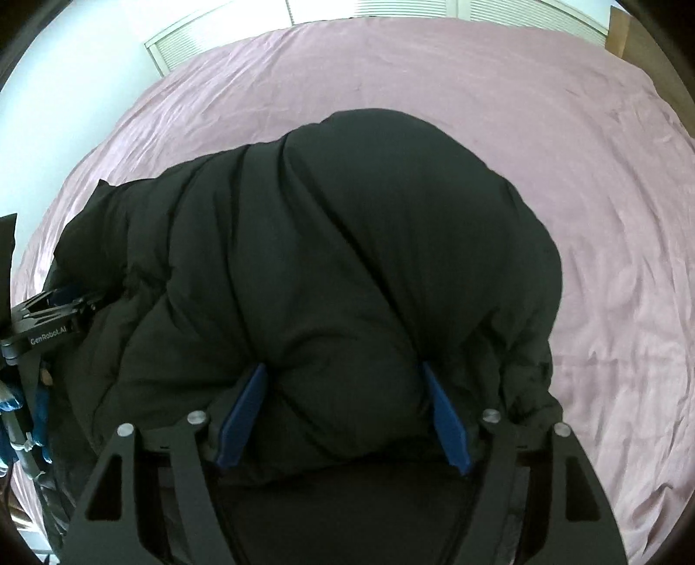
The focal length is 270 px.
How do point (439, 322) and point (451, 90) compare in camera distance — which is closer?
point (439, 322)

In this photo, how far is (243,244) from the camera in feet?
0.349

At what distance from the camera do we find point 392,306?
0.337ft

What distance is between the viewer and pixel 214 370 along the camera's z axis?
0.347 feet

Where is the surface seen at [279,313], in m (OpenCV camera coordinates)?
(-0.024, 0.008, 0.099)

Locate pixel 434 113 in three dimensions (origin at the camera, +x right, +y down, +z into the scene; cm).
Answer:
(10.5, -20.6, 24.3)

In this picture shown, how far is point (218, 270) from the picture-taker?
10.7 centimetres

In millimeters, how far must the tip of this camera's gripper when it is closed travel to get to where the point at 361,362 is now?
37

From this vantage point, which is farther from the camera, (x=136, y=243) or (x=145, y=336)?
(x=136, y=243)

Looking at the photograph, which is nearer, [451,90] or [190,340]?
[190,340]

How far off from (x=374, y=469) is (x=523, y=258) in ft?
0.393

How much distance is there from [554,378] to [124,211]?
0.326 meters

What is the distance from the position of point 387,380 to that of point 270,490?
0.283 feet

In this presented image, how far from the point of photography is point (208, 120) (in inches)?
12.85

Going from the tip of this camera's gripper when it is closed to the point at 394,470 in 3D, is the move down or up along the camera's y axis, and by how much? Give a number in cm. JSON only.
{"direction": "down", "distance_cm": 5.1}

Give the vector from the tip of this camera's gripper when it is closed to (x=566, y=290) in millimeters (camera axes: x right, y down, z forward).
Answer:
(167, -39, 19)

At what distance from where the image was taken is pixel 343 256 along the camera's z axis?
0.100 metres

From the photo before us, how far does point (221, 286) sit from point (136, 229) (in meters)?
0.090

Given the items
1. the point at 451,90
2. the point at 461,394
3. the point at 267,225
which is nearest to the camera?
the point at 461,394

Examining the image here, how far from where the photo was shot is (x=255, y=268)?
10.3cm

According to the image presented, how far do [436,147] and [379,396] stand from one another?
0.343ft

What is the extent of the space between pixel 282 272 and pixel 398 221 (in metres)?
0.048

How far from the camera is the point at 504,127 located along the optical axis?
0.706ft

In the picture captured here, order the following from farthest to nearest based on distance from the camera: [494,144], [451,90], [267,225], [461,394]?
[451,90] > [494,144] > [267,225] > [461,394]

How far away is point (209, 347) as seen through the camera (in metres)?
0.106

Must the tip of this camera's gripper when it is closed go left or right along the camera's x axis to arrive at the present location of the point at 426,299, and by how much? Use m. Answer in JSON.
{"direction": "right", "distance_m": 0.031}

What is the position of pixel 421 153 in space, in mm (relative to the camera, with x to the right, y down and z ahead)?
(32, -57, 96)
